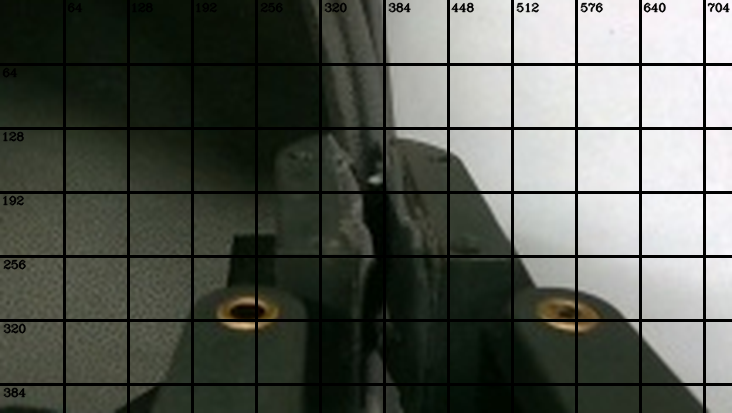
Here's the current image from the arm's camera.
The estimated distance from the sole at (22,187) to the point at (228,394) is 12cm.
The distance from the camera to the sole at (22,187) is 16cm.
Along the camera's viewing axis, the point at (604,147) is 17cm out.
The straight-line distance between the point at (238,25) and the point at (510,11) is 7cm.
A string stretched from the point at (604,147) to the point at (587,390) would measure 12cm.
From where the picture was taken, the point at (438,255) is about 8cm away.
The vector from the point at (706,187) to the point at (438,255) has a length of 11cm.
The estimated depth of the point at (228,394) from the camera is 6cm.
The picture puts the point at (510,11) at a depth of 19cm.
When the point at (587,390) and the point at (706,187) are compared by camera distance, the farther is the point at (706,187).
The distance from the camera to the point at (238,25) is 16cm.
